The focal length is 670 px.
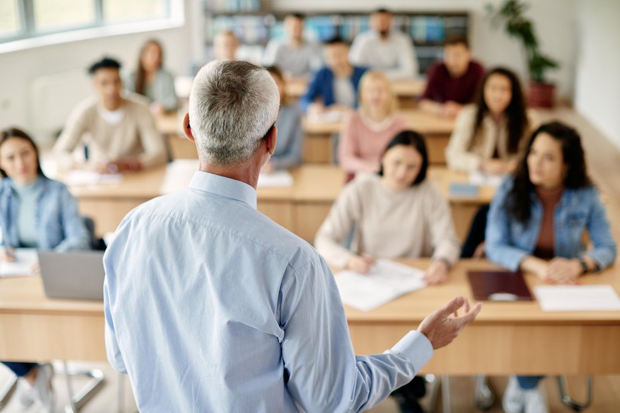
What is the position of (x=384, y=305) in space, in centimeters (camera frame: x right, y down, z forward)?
(26, 35, 238)

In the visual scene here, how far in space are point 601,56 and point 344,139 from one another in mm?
5227

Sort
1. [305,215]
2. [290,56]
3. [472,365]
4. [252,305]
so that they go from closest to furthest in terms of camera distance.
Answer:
1. [252,305]
2. [472,365]
3. [305,215]
4. [290,56]

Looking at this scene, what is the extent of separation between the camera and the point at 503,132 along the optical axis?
13.5ft

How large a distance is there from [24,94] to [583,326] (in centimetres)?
599

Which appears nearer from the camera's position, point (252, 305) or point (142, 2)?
point (252, 305)

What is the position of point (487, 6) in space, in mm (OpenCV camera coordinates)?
(2438, -2734, 9180)

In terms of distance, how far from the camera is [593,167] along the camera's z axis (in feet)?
21.5

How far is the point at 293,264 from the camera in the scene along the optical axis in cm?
120

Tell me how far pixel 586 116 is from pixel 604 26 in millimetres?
1157

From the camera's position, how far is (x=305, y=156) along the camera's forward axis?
17.5 ft

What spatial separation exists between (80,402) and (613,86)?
6.66 metres

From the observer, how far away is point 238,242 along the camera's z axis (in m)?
1.21

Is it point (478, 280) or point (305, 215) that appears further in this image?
point (305, 215)

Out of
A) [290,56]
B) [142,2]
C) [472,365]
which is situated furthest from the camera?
[142,2]

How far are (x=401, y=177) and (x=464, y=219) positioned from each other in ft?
3.53

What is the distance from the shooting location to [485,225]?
3184 mm

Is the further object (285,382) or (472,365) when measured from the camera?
(472,365)

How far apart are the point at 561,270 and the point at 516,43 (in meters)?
7.67

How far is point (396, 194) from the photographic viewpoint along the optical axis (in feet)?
9.66

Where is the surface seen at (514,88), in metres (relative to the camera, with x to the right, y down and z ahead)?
(1.24, -0.72, 4.06)

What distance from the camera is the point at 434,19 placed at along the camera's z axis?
9.04 m

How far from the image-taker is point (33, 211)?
9.57 ft
